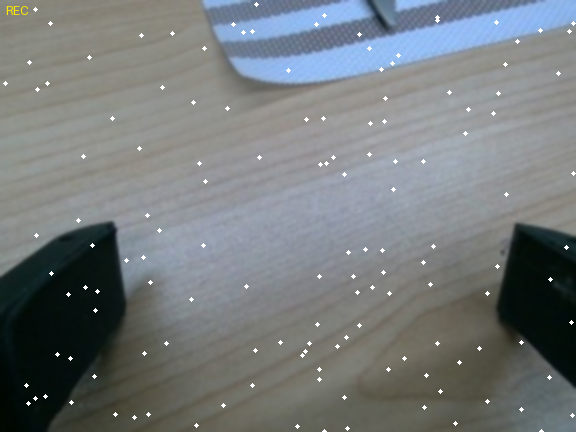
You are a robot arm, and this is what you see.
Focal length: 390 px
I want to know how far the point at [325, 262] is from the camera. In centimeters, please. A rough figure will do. It's 11 cm away.
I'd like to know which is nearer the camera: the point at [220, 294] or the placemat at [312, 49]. The closer one is the point at [220, 294].
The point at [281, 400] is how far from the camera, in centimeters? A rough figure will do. Maybe 9 cm.
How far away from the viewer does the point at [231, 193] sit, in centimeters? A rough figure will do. Maybe 11 cm.
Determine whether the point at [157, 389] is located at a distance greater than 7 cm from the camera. yes
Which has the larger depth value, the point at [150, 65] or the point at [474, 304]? It would be the point at [150, 65].
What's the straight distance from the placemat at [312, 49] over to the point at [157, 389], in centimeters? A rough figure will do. It's about 12 cm.
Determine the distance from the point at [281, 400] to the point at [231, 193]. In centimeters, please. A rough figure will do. roughly 6 cm
